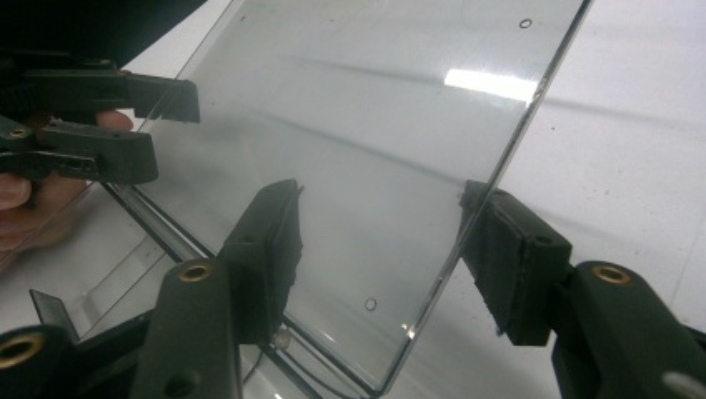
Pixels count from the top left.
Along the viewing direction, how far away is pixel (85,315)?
around 18.7 centimeters

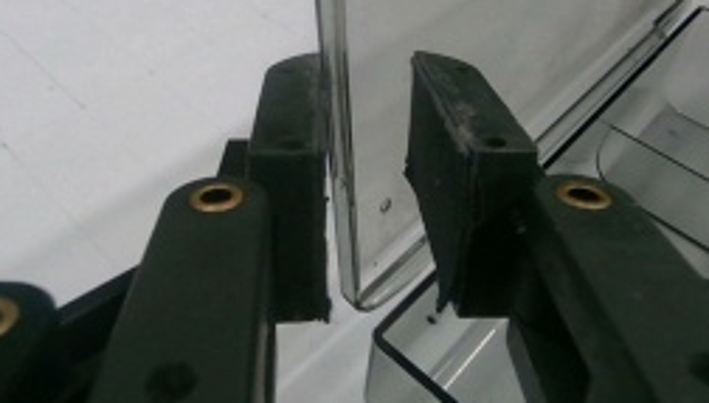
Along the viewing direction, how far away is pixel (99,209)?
around 19.3 centimeters

